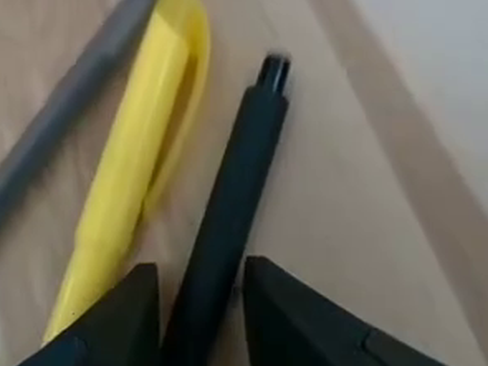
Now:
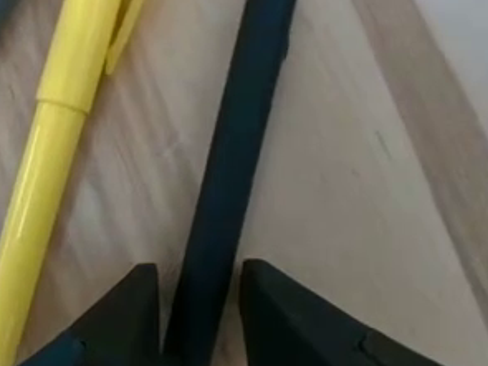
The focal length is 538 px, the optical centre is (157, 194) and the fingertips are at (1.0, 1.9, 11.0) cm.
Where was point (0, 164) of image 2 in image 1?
[32, 303]
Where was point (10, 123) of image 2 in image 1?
[45, 263]
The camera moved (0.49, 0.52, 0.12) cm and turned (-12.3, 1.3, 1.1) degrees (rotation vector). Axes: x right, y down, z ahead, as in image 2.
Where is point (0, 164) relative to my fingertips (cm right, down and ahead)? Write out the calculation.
Same point in image 1: (32, 303)
Lens distortion: small
With the camera's turn undone = (32, 303) rotated by (12.3, -1.3, -1.1) degrees = (23, 189)
Disparity in y = 189 - 164 = 25 px
Pixels from centre = 189 - 194 = -5 px
Depth = (focal length · move down - pixels from centre · move ahead) / disparity = (538 · 0.52 - (-5) · 0.12) / 25 = (279.76 - (-0.6)) / 25 = 280.36 / 25 = 11.2 cm
Right of the camera = (x - centre x) · depth / focal length = (0 - 157) · 11.2 / 538 = -3.3 cm
Down from the camera = (y - centre y) · depth / focal length = (164 - 194) · 11.2 / 538 = -0.6 cm
From the fingertips = (right, down, depth) - fingertips = (-3.3, -0.6, 11.2) - (1.0, 1.9, 11.0) = (-4.3, -2.5, 0.2) cm
Is that point where the fingertips would close? no
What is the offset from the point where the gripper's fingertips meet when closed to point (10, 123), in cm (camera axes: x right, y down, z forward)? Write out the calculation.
Same point in image 1: (45, 263)
Lens distortion: small
With the camera's turn undone = (45, 263) rotated by (12.3, -1.3, -1.1) degrees = (33, 149)
Disparity in y = 149 - 123 = 26 px
Pixels from centre = 149 - 194 = -45 px
Depth = (focal length · move down - pixels from centre · move ahead) / disparity = (538 · 0.52 - (-45) · 0.12) / 26 = (279.76 - (-5.4)) / 26 = 285.16 / 26 = 11.0 cm
Right of the camera = (x - centre x) · depth / focal length = (10 - 157) · 11.0 / 538 = -3.0 cm
Down from the camera = (y - centre y) · depth / focal length = (123 - 194) · 11.0 / 538 = -1.5 cm
From the fingertips = (right, down, depth) - fingertips = (-3.0, -1.5, 11.0) - (1.0, 1.9, 11.0) = (-4.0, -3.4, 0.0) cm
Is that point where the fingertips would close? no
